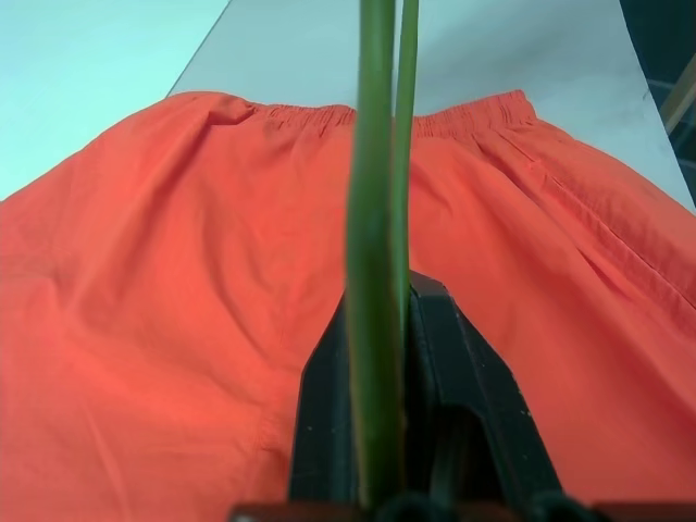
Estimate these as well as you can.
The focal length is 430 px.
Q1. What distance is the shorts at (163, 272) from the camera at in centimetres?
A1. about 24 centimeters

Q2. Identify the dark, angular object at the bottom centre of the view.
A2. It is the gripper, with its black jaws pointing towards the fabric.

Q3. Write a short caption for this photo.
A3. Garment spread out beneath a gripper

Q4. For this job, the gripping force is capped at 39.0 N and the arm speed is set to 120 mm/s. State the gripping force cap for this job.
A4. 39.0 N

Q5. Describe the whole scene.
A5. An orange-red garment with a gathered elastic waistband, probably a pair of shorts, is spread on a pale surface. A dark gripper reaches in from the bottom of the view, and two blurry green strips run vertically in front of it. A darker area is visible at the upper right, beyond the edge of the surface.

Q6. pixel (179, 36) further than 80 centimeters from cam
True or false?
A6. false

